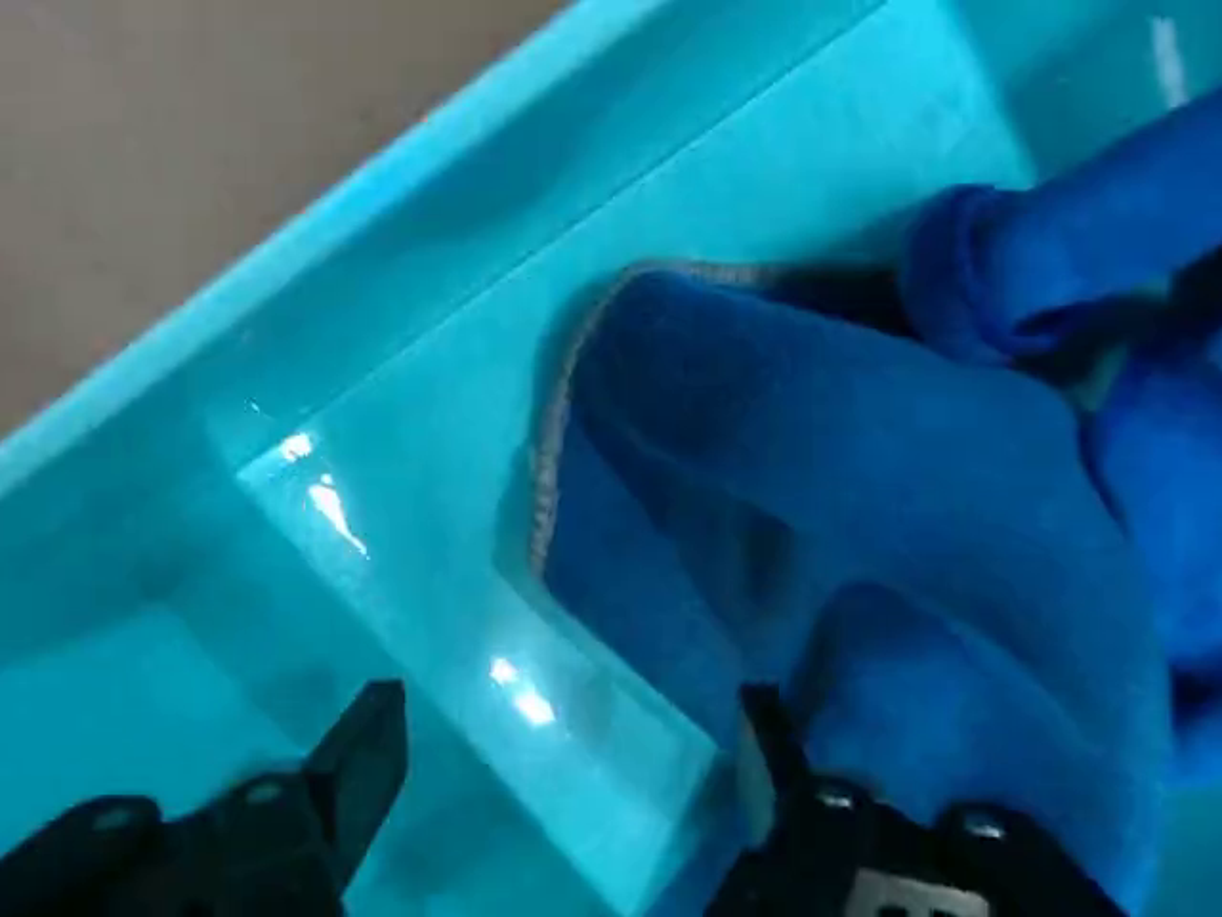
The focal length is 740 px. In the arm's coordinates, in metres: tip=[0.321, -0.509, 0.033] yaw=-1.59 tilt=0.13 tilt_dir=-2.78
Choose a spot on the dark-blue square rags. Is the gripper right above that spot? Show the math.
Dark-blue square rags: pixel (858, 516)
Spot straight below the gripper: (577, 634)
Offset right in the image ≈ 0.055 m
Offset up in the image ≈ 0.043 m
Image right, in the arm's axes = (cos(yaw), sin(yaw)) = (cos(-1.59), sin(-1.59)) = (-0.019, -1.000)
Image up, in the arm's axes = (-sin(yaw), cos(yaw)) = (1.000, -0.019)
Move = offset right * image right + offset up * image up = 0.055 * (-0.019, -1.000) + 0.043 * (1.000, -0.019) = (0.042, -0.056) m
Target = tip + move = (0.321, -0.509) + (0.042, -0.056) = (0.363, -0.565) m
Length of the move = sqrt(0.042^2 + (-0.056)^2) = 0.070 m
Lined up (within 0.02 m)? 0.070 >= 0.02, so no
